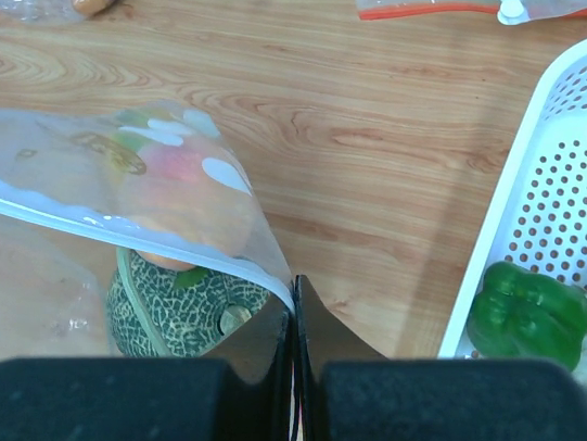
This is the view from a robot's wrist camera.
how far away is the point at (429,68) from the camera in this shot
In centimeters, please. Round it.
40 centimeters.
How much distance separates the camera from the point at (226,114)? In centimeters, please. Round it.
42 centimeters.
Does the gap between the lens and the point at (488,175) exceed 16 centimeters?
Yep.
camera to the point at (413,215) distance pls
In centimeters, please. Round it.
37 centimeters.
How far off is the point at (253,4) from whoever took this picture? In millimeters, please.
454 millimeters.
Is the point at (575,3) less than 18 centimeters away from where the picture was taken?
Nope.
